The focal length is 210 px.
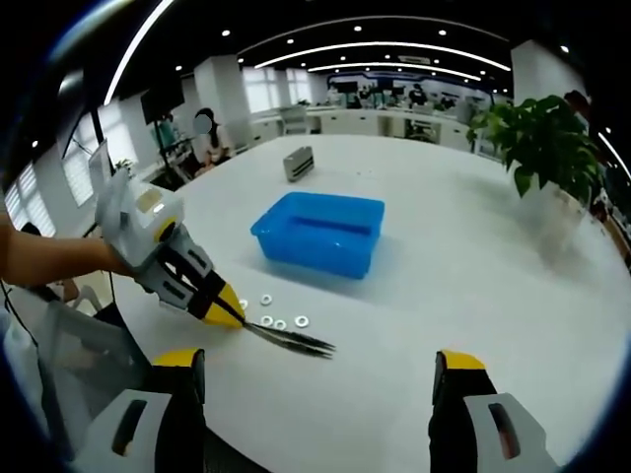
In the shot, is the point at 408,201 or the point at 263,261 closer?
the point at 263,261

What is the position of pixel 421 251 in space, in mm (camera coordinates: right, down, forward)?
(155, -1, 286)

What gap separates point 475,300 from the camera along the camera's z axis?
0.686 ft

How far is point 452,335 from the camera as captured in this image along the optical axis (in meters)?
0.184

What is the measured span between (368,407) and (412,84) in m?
5.628

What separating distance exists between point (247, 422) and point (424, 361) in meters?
0.184

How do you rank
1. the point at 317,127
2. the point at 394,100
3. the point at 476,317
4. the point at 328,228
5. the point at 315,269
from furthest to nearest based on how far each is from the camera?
the point at 394,100
the point at 317,127
the point at 328,228
the point at 315,269
the point at 476,317

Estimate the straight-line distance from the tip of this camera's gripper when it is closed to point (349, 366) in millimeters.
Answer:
79

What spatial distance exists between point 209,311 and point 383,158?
659mm

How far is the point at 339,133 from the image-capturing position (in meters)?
2.430

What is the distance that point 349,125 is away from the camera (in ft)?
7.571

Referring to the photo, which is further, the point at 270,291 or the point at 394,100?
the point at 394,100

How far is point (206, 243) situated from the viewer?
0.362 meters

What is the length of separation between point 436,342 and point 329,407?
0.420 ft

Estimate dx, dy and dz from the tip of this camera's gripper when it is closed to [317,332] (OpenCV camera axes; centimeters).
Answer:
(-0.4, 2.5, 8.8)

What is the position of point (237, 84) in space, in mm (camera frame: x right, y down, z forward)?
(-1655, -3438, 2991)

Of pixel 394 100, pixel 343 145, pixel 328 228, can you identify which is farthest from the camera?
pixel 394 100

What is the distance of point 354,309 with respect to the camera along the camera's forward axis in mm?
230

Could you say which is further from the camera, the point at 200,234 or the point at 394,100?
the point at 394,100

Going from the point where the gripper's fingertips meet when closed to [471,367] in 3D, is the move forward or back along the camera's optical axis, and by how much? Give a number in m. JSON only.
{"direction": "back", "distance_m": 0.059}

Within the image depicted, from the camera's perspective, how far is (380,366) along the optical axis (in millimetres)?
177

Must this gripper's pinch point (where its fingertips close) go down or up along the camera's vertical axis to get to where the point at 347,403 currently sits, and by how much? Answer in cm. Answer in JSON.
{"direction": "down", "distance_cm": 7.6}

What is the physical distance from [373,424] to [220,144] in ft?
7.866

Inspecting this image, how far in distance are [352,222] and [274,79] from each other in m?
6.393

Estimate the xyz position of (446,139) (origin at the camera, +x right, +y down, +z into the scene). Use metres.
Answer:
(1.523, -1.346, 1.877)

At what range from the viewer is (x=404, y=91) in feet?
11.652

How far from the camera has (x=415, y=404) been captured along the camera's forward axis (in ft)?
0.458
